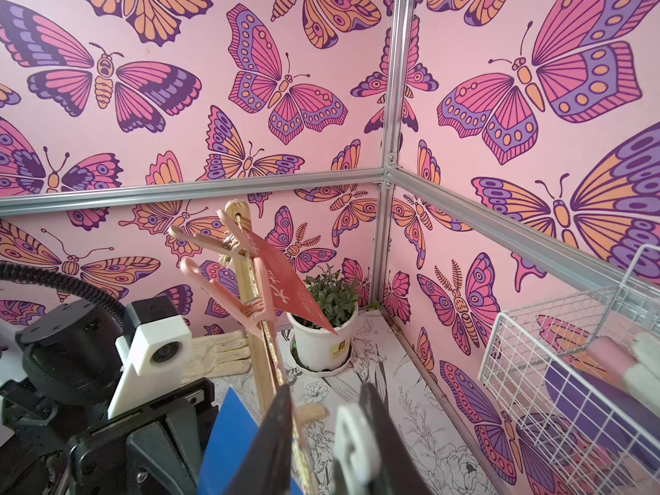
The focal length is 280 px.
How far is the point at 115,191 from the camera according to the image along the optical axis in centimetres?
57.7

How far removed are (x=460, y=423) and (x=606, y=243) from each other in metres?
0.43

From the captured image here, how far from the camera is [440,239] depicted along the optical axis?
597 mm

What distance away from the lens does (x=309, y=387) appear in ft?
2.10

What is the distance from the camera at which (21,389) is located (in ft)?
0.80

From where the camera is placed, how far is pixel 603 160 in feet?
1.04

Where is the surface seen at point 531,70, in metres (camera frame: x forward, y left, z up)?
(0.377, -0.272, 0.223)

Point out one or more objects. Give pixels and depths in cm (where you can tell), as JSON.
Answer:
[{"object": "pot label", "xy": [338, 352], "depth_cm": 65.3}, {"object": "red card", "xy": [284, 278]}]

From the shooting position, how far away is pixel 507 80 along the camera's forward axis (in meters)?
0.41

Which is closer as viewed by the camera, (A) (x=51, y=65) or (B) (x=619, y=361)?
(B) (x=619, y=361)

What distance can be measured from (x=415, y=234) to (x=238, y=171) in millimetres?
446

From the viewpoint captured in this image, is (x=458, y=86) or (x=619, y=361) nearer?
(x=619, y=361)

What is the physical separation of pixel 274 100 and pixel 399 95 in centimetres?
29.1

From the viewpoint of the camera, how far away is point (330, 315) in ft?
1.98

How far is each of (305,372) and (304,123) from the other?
21.66 inches

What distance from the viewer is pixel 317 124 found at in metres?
0.65

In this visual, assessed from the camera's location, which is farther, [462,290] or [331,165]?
[331,165]

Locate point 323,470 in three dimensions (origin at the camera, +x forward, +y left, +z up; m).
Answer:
(0.504, 0.013, -0.372)
